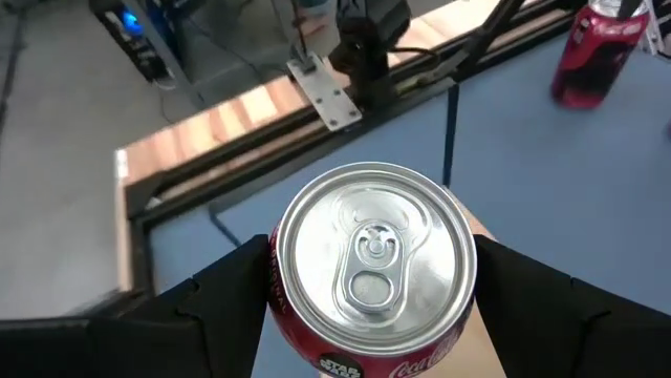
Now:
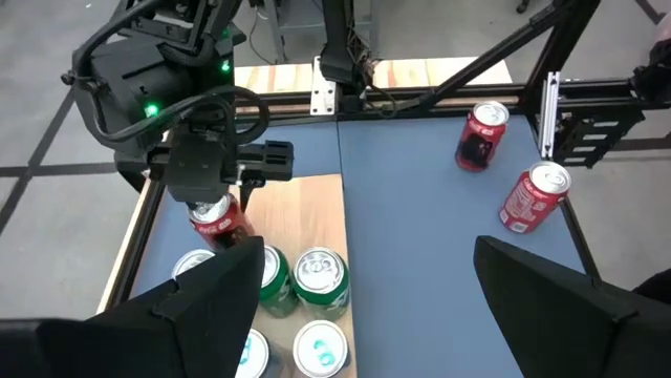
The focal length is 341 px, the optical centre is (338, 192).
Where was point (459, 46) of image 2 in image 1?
hidden
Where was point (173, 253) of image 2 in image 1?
out of view
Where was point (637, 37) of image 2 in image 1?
out of view
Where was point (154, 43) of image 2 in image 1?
moved
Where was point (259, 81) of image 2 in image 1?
[227, 123]
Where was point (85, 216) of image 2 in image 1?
out of view
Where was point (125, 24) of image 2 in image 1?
moved
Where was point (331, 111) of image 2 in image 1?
[357, 115]
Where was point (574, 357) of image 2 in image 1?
on the gripper
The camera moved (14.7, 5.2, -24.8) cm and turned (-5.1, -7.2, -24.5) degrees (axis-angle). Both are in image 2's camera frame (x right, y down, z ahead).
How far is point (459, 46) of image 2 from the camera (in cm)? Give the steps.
Match in image 1: hidden, so can't triangulate
Depth by eye ≈ 210.2 cm
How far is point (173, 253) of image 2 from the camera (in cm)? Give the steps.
Match in image 1: out of view, so can't triangulate
Depth by eye ≈ 57.0 cm
